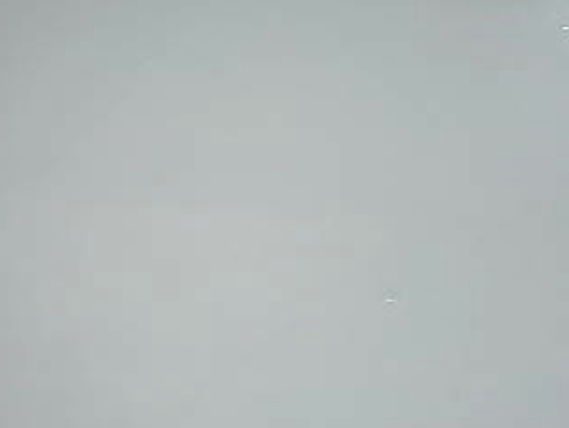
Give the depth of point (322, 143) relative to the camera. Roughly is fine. Approximately 40 cm.
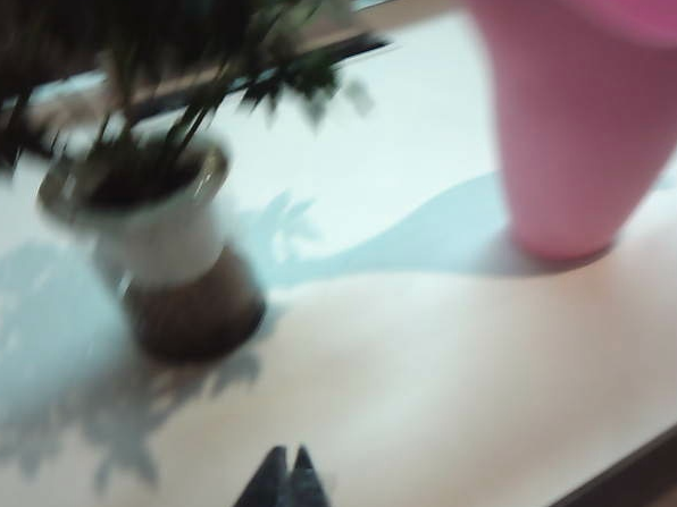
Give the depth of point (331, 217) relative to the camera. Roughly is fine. Approximately 47 cm.
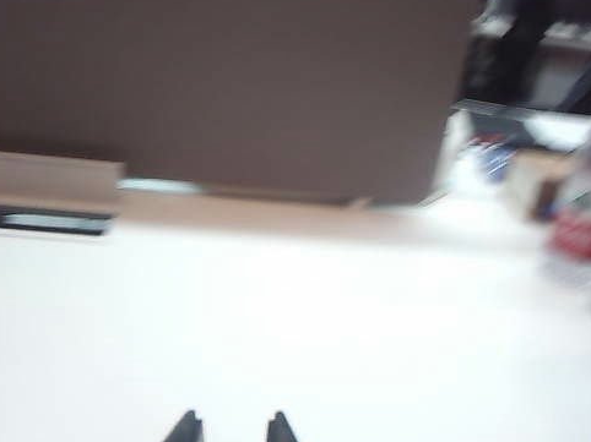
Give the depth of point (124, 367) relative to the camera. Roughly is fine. Approximately 46 cm.
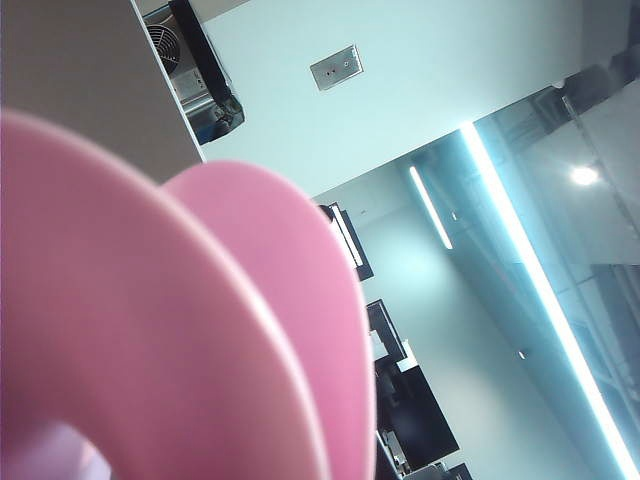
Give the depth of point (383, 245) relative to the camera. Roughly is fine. Approximately 534 cm.
